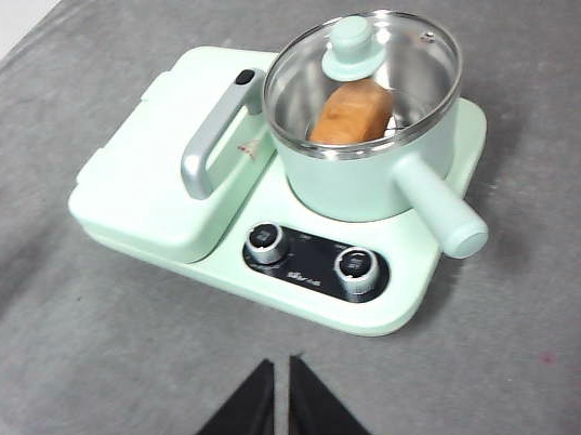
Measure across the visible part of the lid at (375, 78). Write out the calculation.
True span: about 15.1 cm
Edge pixels: (267, 117), (458, 49)
Apparent span = sqrt((458 - 267)^2 + (117 - 49)^2) = 203 px
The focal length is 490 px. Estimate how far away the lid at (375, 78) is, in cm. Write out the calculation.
Depth = focal length * true span / apparent span = 490 * 15.1 / 203 = 36.4 cm
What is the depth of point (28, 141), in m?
0.710
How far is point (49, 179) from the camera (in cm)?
65.2
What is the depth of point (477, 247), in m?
0.332
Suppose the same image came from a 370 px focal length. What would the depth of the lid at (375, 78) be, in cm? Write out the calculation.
Depth = focal length * true span / apparent span = 370 * 15.1 / 203 = 27.5 cm
